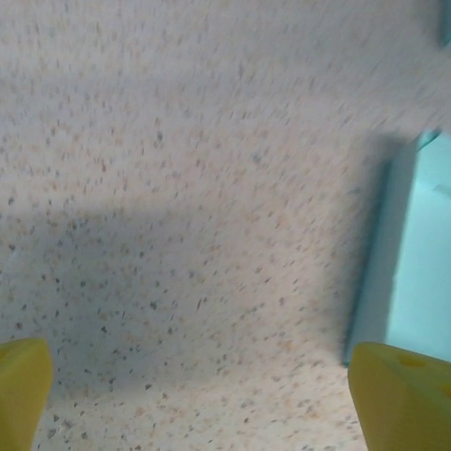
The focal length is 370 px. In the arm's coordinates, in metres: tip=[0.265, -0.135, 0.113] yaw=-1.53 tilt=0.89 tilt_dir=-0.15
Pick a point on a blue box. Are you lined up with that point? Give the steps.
Blue box: at (434, 263)
Where the gripper would land if lowered straight down: (155, 367)
Offset right in the image ≈ 0.179 m
Offset up in the image ≈ 0.064 m
Image right, in the arm's axes = (cos(yaw), sin(yaw)) = (cos(-1.53), sin(-1.53)) = (0.041, -0.999)
Image up, in the arm's axes = (-sin(yaw), cos(yaw)) = (0.999, 0.041)
Move = offset right × image right + offset up × image up = 0.179 × (0.041, -0.999) + 0.064 × (0.999, 0.041) = (0.071, -0.176) m
Goal = tip + move = (0.265, -0.135) + (0.071, -0.176) = (0.336, -0.311) m
Distance to move = √(0.071² + (-0.176)²) = 0.190 m
Lined up (within 0.02 m)? 0.190 ≥ 0.02, so no
